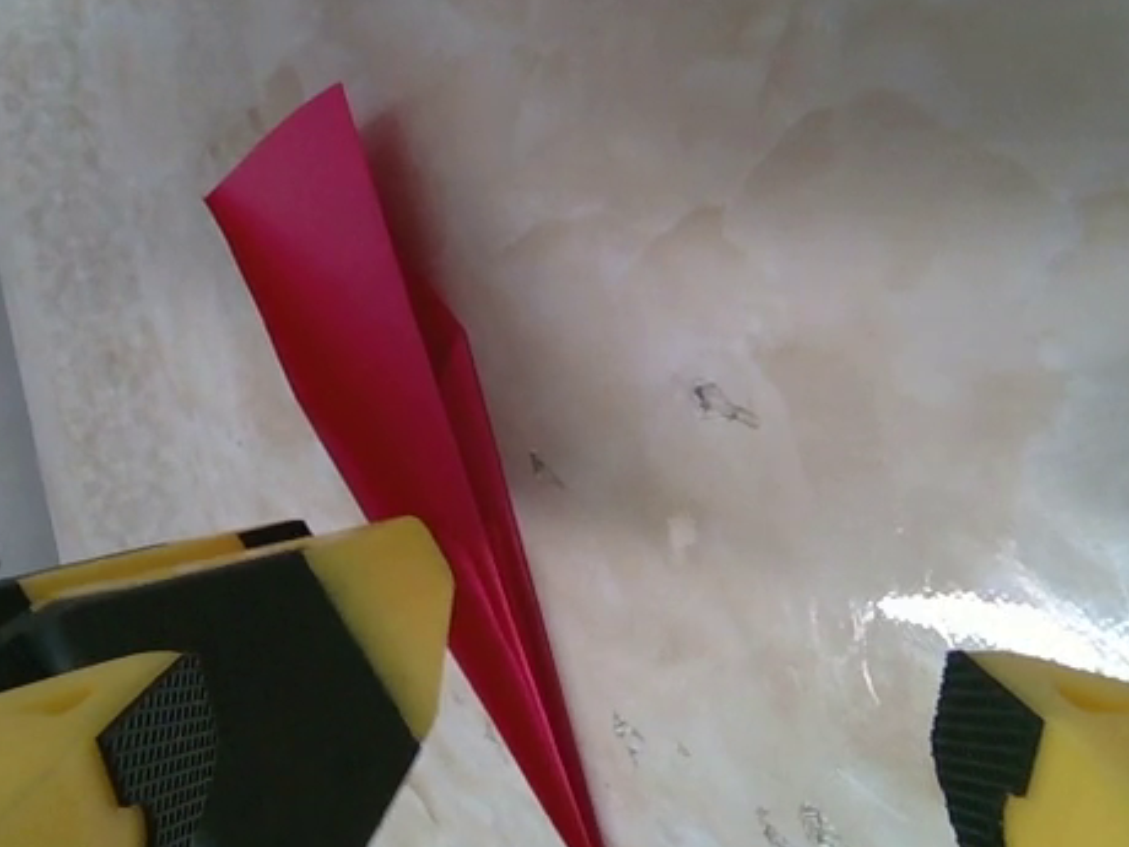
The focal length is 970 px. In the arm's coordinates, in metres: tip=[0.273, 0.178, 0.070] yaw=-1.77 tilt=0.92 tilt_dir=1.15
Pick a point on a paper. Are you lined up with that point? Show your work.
Paper: at (369, 347)
Where the gripper would land, going straight down: (923, 522)
Error right in the picture ≈ -0.137 m
Error up in the picture ≈ -0.004 m
Picture right, in the arm's axes = (cos(yaw), sin(yaw)) = (cos(-1.77), sin(-1.77)) = (-0.198, -0.980)
Picture up, in the arm's axes = (-sin(yaw), cos(yaw)) = (0.980, -0.198)
Move = error right × picture right + error up × picture up = -0.137 × (-0.198, -0.980) + (-0.004) × (0.980, -0.198) = (0.023, 0.135) m
Target = tip + move = (0.273, 0.178) + (0.023, 0.135) = (0.296, 0.313) m
Distance to move = √(0.023² + 0.135²) = 0.137 m
Lined up (within 0.02 m)? 0.137 ≥ 0.02, so no
